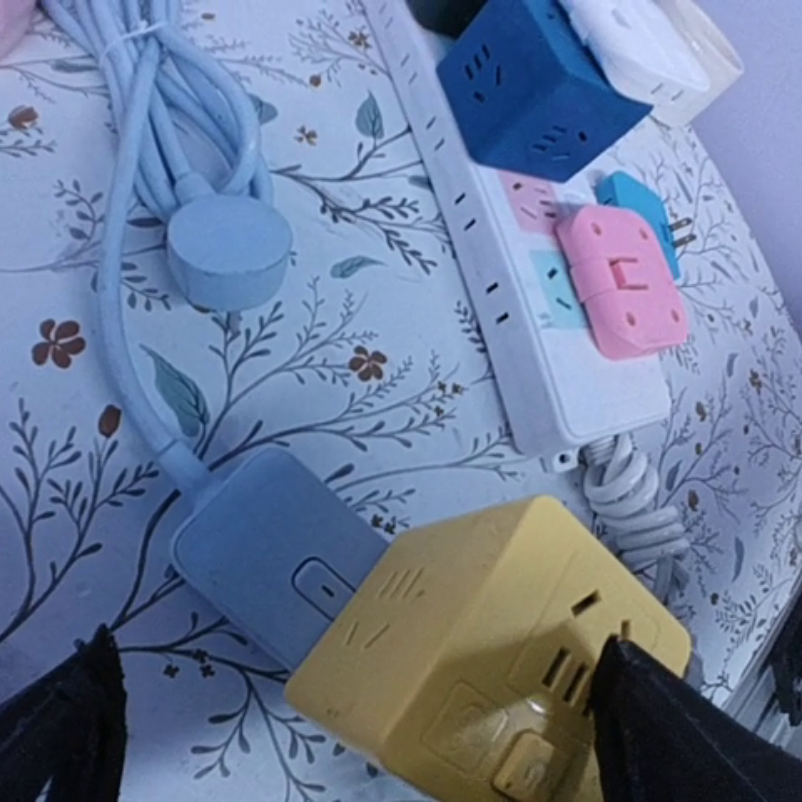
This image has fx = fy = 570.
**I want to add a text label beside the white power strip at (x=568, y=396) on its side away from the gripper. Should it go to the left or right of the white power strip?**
right

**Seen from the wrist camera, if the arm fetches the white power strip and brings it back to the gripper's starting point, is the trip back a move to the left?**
yes

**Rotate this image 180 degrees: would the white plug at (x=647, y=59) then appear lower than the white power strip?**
yes

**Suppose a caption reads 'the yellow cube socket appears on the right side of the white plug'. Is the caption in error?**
yes

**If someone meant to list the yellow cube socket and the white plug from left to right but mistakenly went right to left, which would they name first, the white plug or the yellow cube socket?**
the white plug

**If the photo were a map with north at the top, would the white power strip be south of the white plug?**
yes

